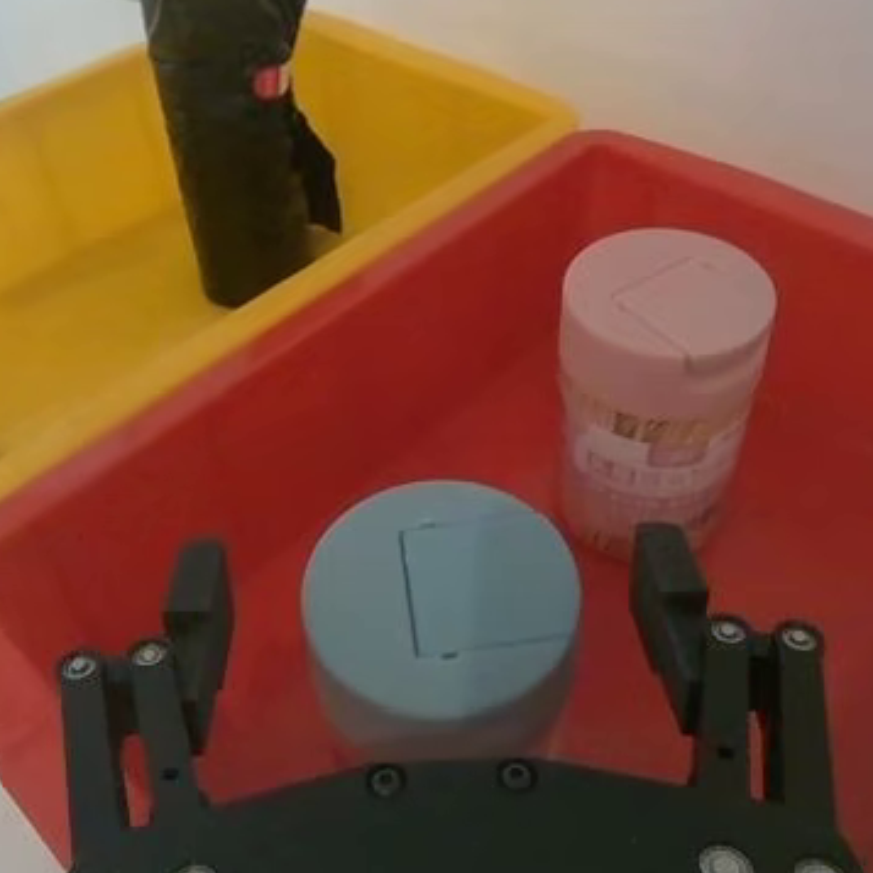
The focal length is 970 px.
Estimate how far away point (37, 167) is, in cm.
35.8
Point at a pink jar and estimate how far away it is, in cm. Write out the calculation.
Position in the image: (666, 382)
Opposite edges: (561, 388), (756, 388)
Size in the image = 756 − 561 = 195 px
Actual size ≈ 4.5 cm
Distance = focal length × actual size / size in the image = 970 × 4.5 / 195 = 22.4 cm
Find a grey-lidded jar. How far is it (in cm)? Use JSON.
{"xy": [438, 615], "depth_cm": 16.2}
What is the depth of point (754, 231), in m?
0.27
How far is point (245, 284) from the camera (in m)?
0.34
